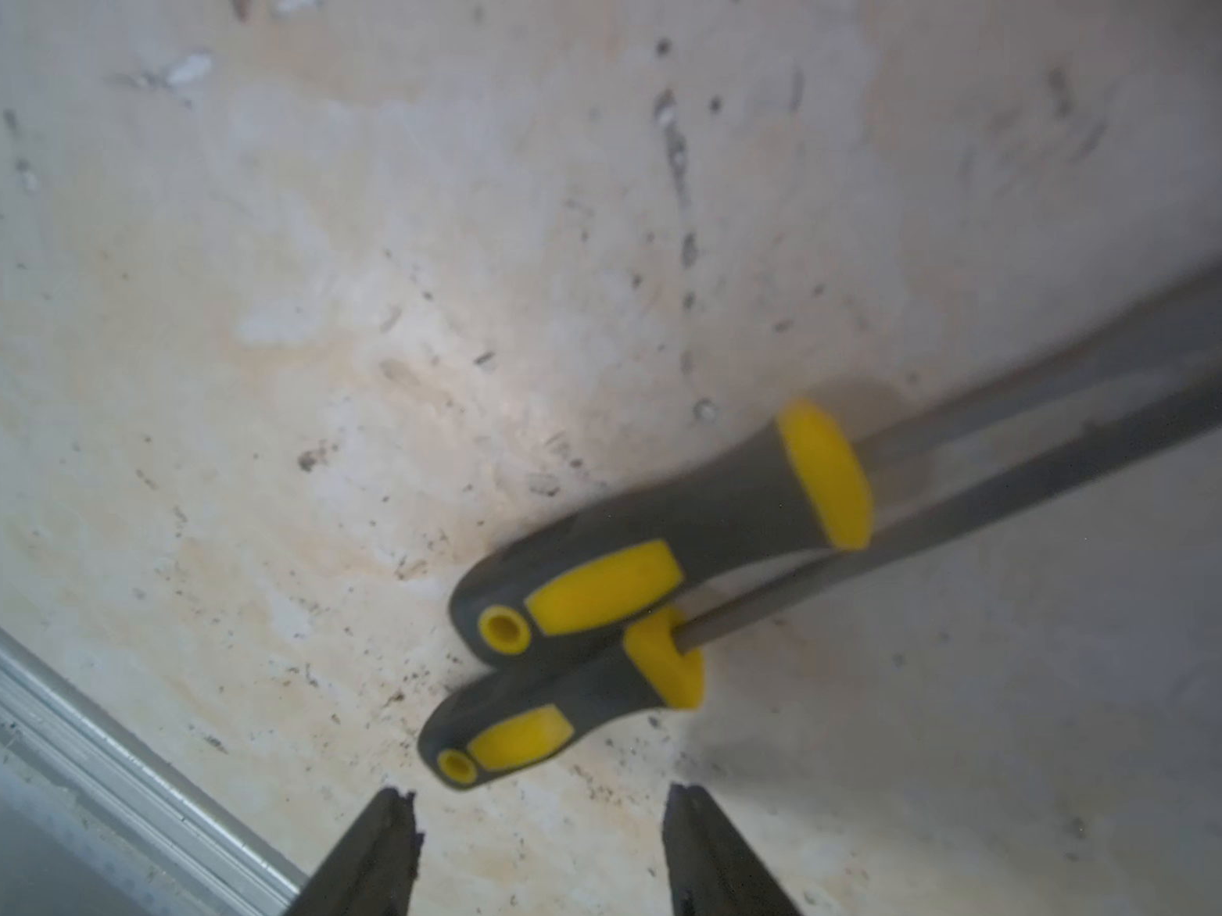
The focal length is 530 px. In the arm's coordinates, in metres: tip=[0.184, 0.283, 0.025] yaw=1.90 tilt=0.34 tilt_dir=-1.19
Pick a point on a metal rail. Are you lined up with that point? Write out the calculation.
Metal rail: at (6, 770)
Going straight down, the gripper lands at: (550, 778)
Offset right in the image ~ -0.258 m
Offset up in the image ~ -0.125 m
Image right, in the arm's axes = (cos(yaw), sin(yaw)) = (cos(1.90), sin(1.90)) = (-0.323, 0.946)
Image up, in the arm's axes = (-sin(yaw), cos(yaw)) = (-0.946, -0.323)
Move = offset right * image right + offset up * image up = -0.258 * (-0.323, 0.946) + (-0.125) * (-0.946, -0.323) = (0.202, -0.204) m
Goal = tip + move = (0.184, 0.283) + (0.202, -0.204) = (0.386, 0.079) m
Distance to move = sqrt(0.202**2 + (-0.204)**2) = 0.287 m
Lined up (within 0.02 m)? 0.287 >= 0.02, so no
